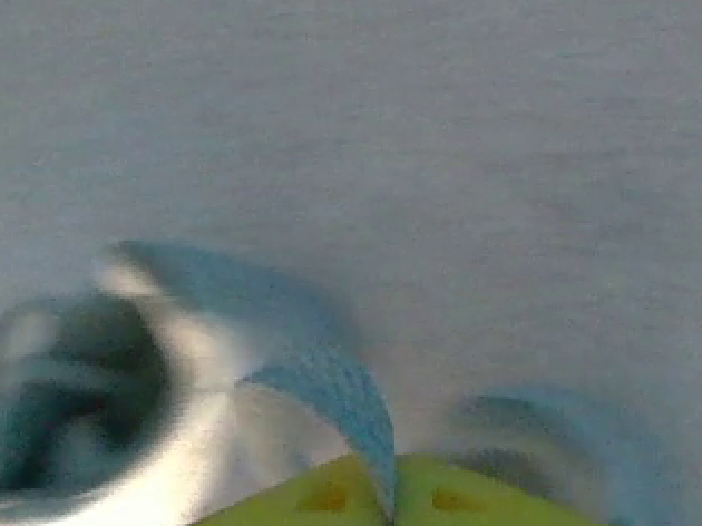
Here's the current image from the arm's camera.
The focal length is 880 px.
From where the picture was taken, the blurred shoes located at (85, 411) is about thirty-two centimetres away.
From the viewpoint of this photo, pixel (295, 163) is forty-one centimetres away.
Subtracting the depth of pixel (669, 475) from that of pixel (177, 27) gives thirteen centimetres.
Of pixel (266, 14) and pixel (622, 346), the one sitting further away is pixel (266, 14).
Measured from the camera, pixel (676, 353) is thirty-three centimetres away.
